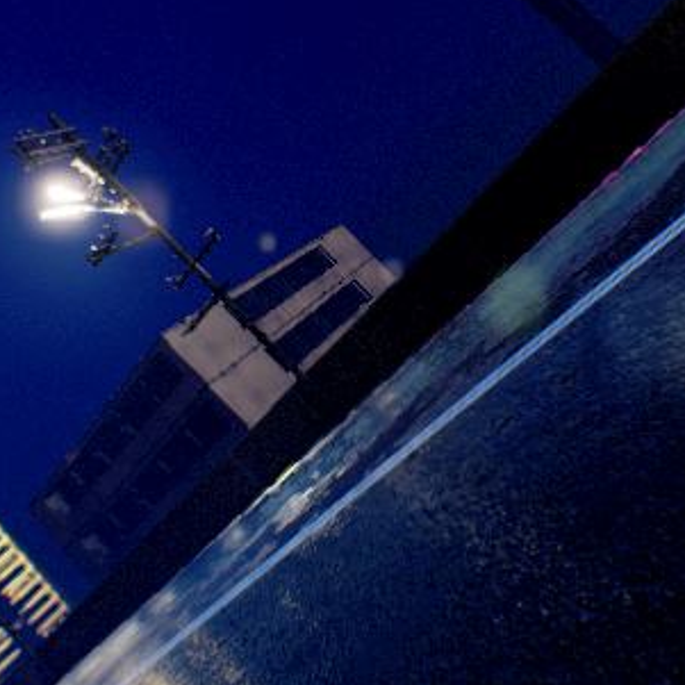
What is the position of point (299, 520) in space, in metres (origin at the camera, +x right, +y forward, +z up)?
(-0.53, 9.12, -2.08)

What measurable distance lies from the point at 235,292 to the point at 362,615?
33567 mm

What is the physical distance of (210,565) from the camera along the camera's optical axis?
14182 millimetres

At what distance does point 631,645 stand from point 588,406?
186 centimetres

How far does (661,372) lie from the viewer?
3.28 meters

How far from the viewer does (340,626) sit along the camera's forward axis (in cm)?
419

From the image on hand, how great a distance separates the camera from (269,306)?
130 feet

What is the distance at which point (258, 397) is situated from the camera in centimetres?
3335

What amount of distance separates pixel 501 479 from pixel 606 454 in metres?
0.93

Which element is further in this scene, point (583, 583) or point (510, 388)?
point (510, 388)

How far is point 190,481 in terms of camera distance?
114ft

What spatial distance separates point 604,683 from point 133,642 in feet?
45.8

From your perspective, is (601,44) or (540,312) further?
(601,44)

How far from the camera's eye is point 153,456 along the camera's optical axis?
115 feet

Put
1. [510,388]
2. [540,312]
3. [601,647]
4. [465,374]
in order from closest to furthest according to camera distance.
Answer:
1. [601,647]
2. [510,388]
3. [540,312]
4. [465,374]

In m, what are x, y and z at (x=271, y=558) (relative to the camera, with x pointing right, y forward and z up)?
(-0.79, 8.37, -2.33)

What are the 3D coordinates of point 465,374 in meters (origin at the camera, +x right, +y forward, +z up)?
(1.27, 7.69, -0.29)

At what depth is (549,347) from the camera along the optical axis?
5.48 meters

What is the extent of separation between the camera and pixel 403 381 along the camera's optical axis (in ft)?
41.0

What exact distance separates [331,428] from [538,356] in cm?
1157

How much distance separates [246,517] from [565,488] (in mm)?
14070

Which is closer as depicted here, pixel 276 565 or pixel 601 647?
pixel 601 647

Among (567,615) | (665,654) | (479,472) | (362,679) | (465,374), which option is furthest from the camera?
(465,374)
